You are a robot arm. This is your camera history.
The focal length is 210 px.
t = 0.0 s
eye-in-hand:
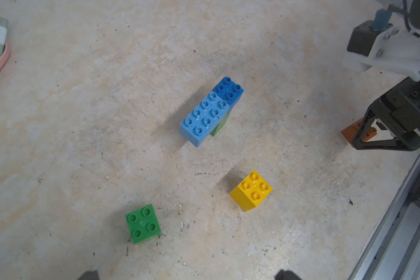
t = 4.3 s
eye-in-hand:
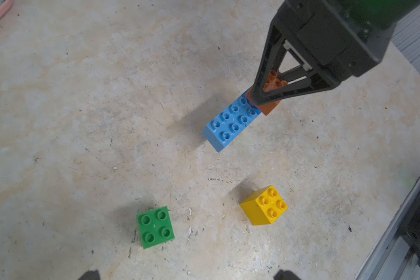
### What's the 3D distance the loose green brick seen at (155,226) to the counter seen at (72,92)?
19.0 cm.

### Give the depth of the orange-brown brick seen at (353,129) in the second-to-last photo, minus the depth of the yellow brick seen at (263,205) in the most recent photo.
8.6 cm.

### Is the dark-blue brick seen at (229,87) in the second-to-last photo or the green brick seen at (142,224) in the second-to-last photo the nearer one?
The green brick.

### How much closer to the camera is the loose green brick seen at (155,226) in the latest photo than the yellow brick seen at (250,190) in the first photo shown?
4.5 cm.

